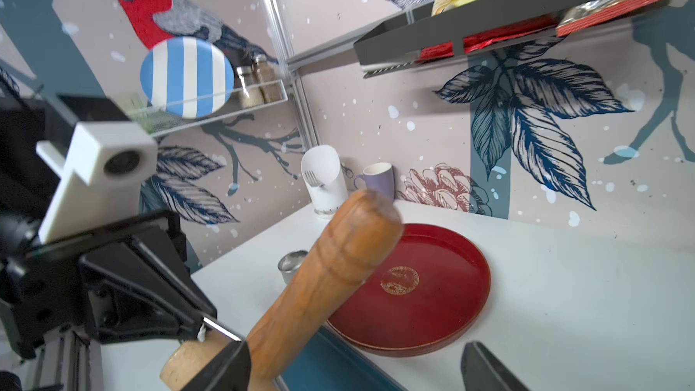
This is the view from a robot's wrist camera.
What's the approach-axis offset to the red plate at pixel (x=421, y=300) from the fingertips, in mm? About 262mm.
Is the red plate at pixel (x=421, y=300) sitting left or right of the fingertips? I'd say right.
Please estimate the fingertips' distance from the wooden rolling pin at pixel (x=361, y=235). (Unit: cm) Estimated at 4cm.
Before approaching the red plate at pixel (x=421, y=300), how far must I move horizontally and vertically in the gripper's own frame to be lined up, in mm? The in-plane displacement from the gripper axis to the red plate at pixel (x=421, y=300) amounts to 105mm right and 239mm down.
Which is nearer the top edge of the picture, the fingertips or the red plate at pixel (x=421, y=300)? The red plate at pixel (x=421, y=300) is closer to the top edge than the fingertips.
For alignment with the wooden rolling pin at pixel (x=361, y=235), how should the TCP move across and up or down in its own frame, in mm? It's 1mm right and 32mm up in the gripper's frame.
